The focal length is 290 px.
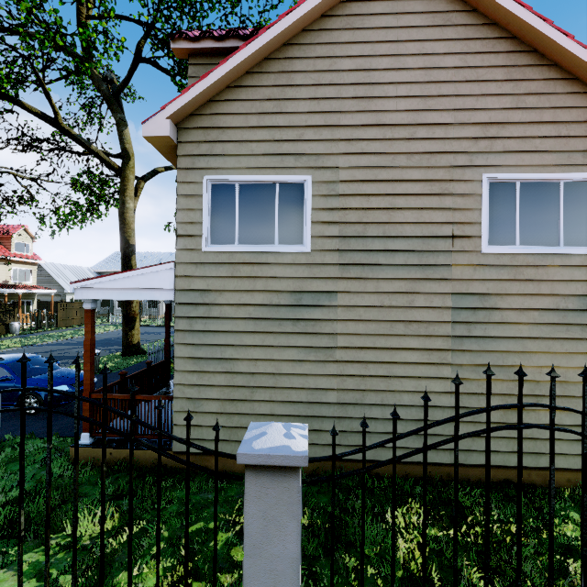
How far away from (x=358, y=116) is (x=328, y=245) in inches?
93.3

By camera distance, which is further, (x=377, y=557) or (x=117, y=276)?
(x=117, y=276)

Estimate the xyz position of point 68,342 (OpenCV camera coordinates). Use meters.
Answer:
(-15.67, 3.41, 20.42)

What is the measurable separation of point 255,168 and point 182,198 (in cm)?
148

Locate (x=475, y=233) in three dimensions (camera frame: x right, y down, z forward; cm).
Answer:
(321, -106, 517)

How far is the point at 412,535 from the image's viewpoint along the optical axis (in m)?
4.04

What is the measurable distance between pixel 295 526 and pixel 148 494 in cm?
407

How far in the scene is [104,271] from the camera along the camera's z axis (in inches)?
1588

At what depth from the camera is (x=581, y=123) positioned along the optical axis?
5102mm

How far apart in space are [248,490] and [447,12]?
25.3 feet

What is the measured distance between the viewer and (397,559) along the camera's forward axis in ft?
11.7

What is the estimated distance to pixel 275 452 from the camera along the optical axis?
1778 millimetres

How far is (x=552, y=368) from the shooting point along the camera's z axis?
190 centimetres

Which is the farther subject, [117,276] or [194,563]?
[117,276]

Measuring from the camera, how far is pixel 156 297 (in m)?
5.51

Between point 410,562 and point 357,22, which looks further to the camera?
point 357,22

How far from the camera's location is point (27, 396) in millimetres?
8078

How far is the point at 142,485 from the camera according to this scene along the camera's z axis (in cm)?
499

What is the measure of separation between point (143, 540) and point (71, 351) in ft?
57.4

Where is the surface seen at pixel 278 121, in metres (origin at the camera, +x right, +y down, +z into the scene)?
(-0.28, -3.14, 5.36)

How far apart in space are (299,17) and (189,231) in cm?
418
